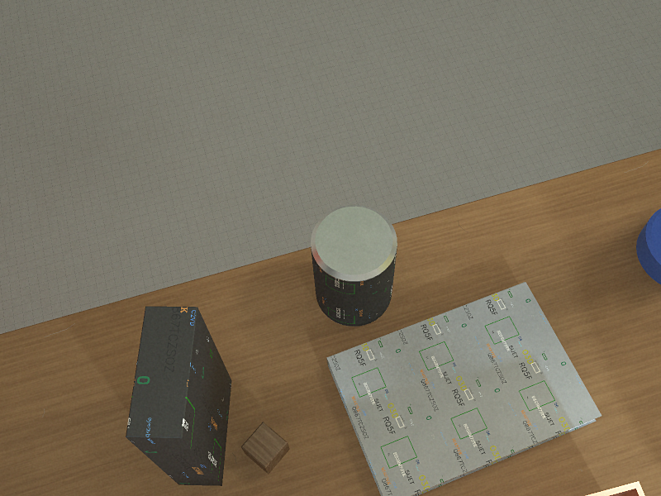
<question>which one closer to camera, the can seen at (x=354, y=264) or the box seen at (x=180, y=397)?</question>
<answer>I'd say the box.</answer>
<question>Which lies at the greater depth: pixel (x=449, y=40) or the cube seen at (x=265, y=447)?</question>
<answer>Pixel (x=449, y=40), by depth.</answer>
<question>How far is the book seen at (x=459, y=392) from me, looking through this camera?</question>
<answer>Roughly 26.3 inches.</answer>
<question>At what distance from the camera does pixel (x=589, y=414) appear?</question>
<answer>25.8 inches, roughly.</answer>
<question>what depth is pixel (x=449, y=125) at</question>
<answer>Somewhere near 72.0 inches.</answer>
